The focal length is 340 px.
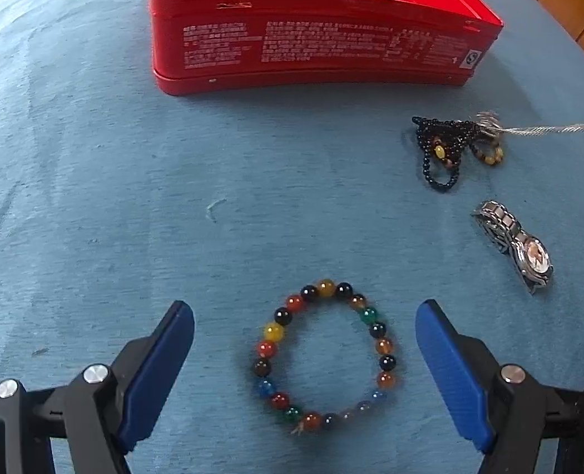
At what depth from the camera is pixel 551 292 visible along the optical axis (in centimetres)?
17.9

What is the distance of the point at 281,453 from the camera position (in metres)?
0.121

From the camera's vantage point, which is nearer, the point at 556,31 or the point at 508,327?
the point at 508,327

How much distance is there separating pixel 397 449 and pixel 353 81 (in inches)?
8.74

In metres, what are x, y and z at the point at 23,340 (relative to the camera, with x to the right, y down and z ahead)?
(-0.122, 0.049, 0.114)

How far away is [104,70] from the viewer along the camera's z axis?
0.181 m

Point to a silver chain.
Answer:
(565, 127)

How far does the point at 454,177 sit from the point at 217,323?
16.0 centimetres

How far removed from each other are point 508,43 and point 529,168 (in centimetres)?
23.8

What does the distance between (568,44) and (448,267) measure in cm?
67.6

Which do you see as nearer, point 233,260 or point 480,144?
point 233,260

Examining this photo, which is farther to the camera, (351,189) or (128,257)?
(351,189)

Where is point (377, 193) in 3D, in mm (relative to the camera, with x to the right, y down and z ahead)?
(46, -24, 181)

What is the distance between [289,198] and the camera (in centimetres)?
16.9

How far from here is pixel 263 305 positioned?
14.6 cm

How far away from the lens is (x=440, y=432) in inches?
5.28

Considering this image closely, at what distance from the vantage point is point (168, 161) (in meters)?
0.164

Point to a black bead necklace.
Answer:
[443,151]

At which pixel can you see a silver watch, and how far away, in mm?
(516,246), 172 mm

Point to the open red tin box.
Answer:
(303,16)

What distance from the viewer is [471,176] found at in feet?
0.662

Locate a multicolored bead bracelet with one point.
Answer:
[327,357]
